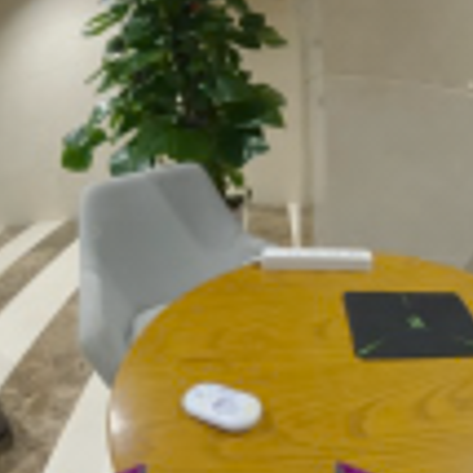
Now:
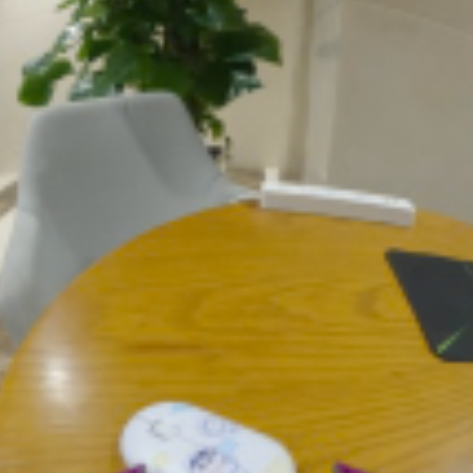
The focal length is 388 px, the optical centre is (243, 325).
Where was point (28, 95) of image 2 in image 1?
[70, 161]
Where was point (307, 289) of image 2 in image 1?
[285, 323]
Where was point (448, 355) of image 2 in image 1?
[366, 356]
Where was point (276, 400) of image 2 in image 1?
[260, 382]
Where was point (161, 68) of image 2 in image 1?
[184, 136]
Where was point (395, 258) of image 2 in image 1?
[348, 297]
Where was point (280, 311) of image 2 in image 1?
[268, 337]
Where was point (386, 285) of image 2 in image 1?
[337, 316]
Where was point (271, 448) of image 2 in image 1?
[252, 397]
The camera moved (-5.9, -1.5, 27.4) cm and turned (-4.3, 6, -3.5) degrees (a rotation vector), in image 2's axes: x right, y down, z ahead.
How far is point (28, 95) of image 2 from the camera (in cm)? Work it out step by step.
In image 1: (70, 161)
Lens distortion: too large to triangulate
Depth by eye: about 123.2 cm
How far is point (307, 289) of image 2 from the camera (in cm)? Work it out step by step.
In image 1: (285, 323)
Lens distortion: small
With the camera's turn undone = (285, 323) rotated by (4.3, -6, 3.5) degrees = (245, 295)
Disparity in x = 245 - 307 = -62 px
Pixels from centre = 245 - 243 = 2 px
Depth = (focal length * move right - pixels from centre * move ahead) / disparity = (388 * (-5.9) - 2 * 27.4) / (-62) = (-2289.2 - 54.8) / (-62) = -2344 / (-62) = 37.8 cm
